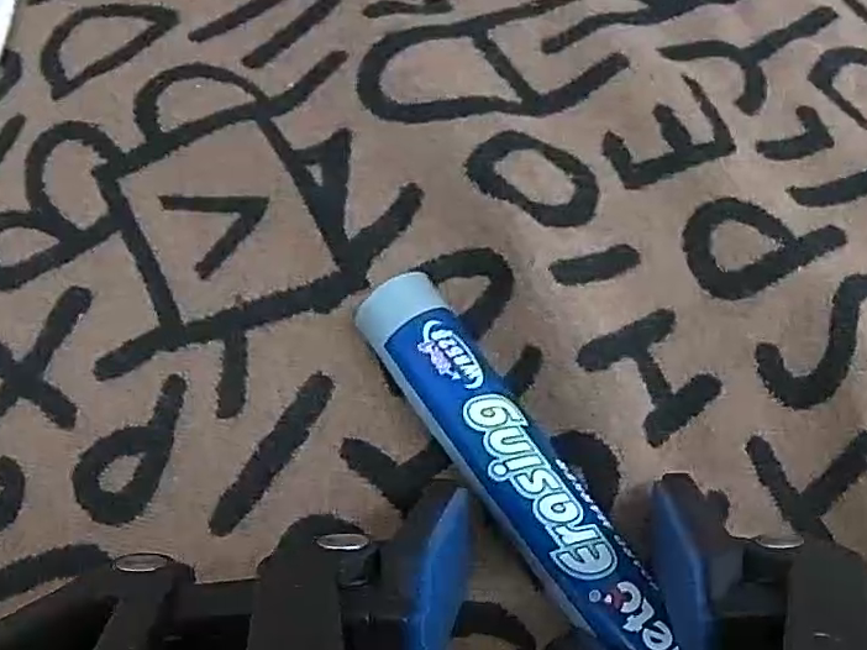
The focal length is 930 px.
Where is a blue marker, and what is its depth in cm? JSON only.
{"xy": [581, 559], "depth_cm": 14.1}
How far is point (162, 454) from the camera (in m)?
0.159
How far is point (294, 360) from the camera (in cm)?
17.3
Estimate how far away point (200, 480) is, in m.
0.158
